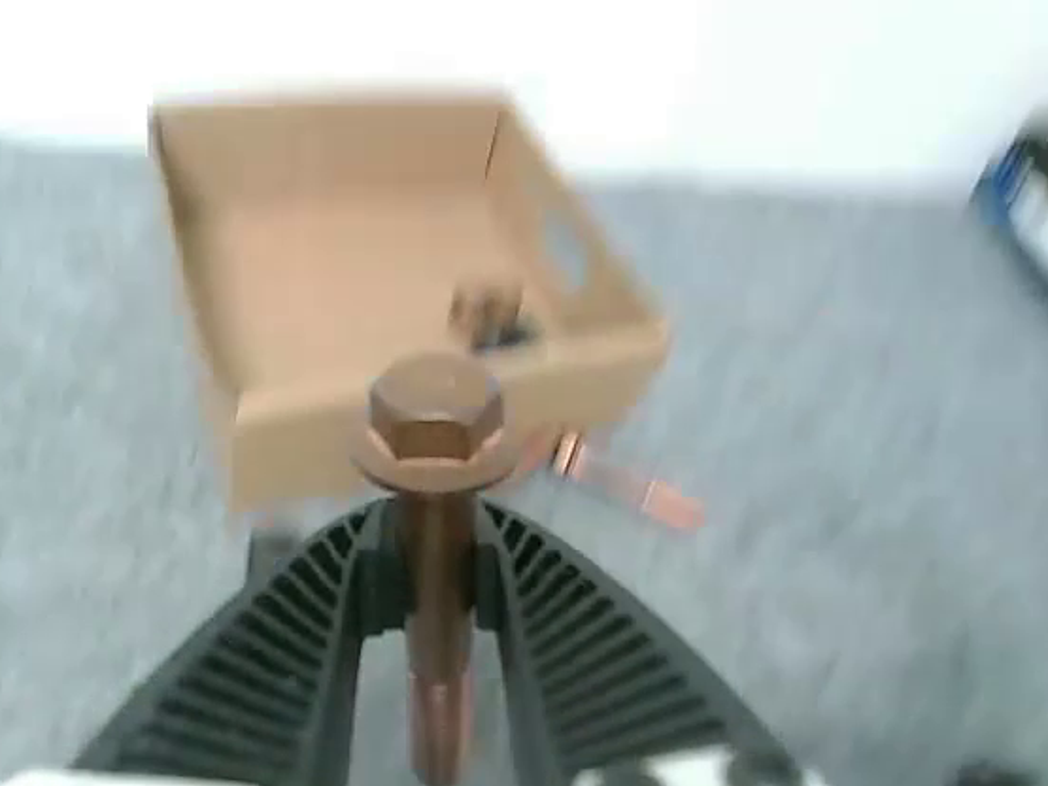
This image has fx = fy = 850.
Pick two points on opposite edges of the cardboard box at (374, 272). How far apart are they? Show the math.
Physical span: about 19.9 cm
Edges: (191, 312), (595, 226)
Apparent span = sqrt((595 - 191)^2 + (312 - 226)^2) = 413 px
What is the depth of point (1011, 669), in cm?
38.5
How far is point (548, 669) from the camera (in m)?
0.094
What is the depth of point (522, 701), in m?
0.092
